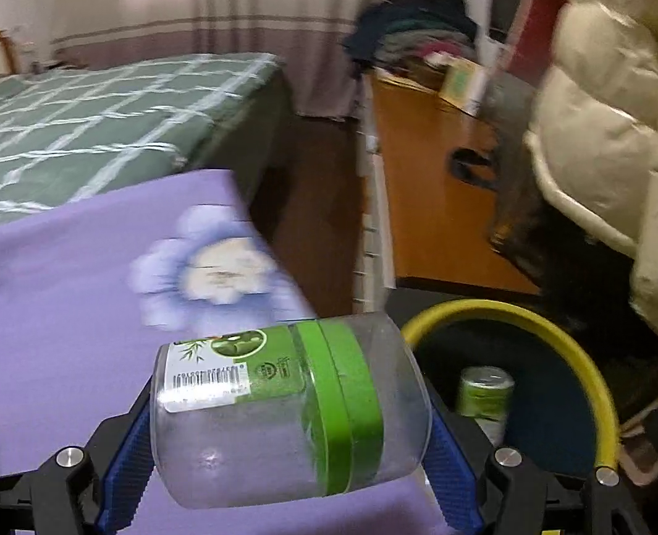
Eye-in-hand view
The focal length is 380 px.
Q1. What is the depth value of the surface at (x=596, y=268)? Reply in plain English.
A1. Roughly 34.9 cm from the viewpoint.

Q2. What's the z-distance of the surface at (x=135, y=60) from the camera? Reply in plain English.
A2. Close to 239.3 cm.

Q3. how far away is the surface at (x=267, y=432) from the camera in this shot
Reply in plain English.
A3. 8.3 cm from the camera.

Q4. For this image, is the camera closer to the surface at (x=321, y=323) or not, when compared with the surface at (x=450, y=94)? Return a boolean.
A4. True

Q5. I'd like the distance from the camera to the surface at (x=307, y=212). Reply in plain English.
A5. 179.6 cm from the camera.

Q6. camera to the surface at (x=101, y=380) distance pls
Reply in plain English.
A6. Looks like 19.5 cm.

